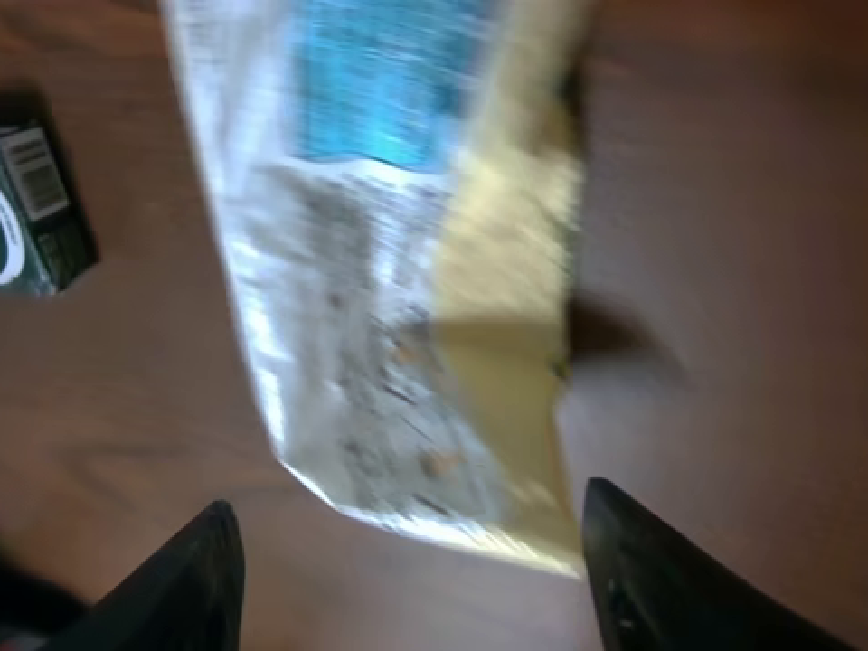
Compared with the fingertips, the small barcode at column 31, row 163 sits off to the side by 13.4 cm left.
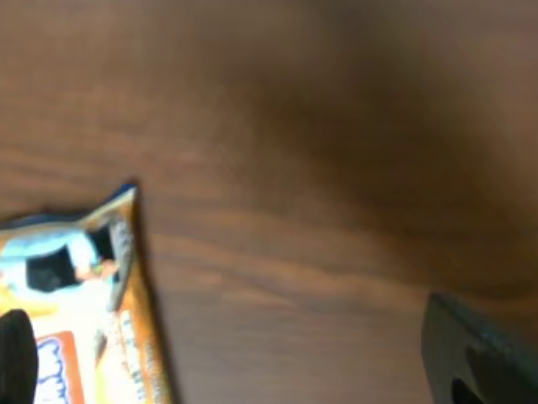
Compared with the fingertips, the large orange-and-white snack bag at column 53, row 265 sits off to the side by 8.4 cm left.
